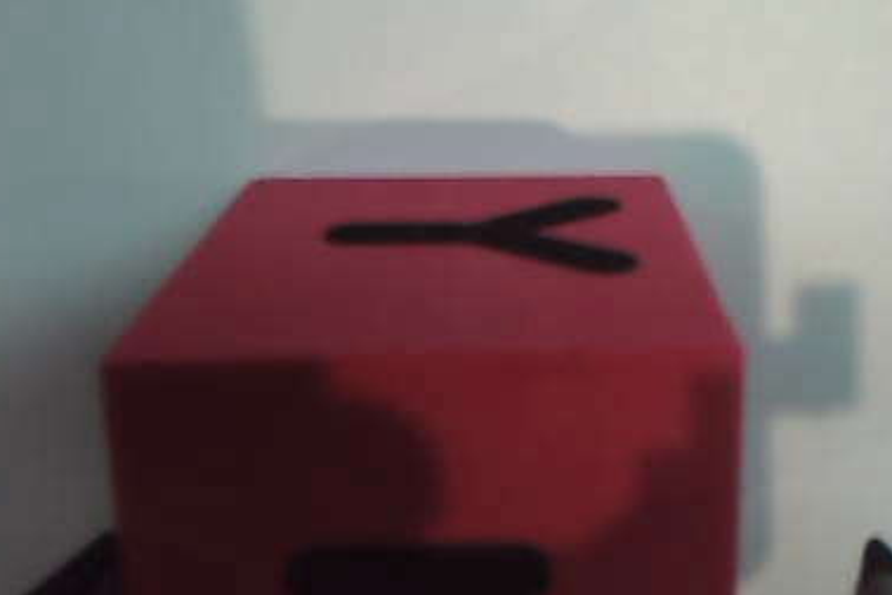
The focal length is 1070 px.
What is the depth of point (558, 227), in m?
0.11
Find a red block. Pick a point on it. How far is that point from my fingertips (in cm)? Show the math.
Where the fingertips would meet: at (491, 578), depth ≈ 9.5 cm
Red block: at (421, 412), depth ≈ 8.3 cm
Forward = object depth − fingertip depth = 8.3 − 9.5 = -1.2 cm
Right of the fingertips ≈ -0.4 cm
Down from the fingertips ≈ -1.8 cm
Total distance = √(forward² + right² + down²) = √((-1.2)² + (-0.4)² + (-1.8)²) = 2.2 cm
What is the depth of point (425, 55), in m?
0.13
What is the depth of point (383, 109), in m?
0.13
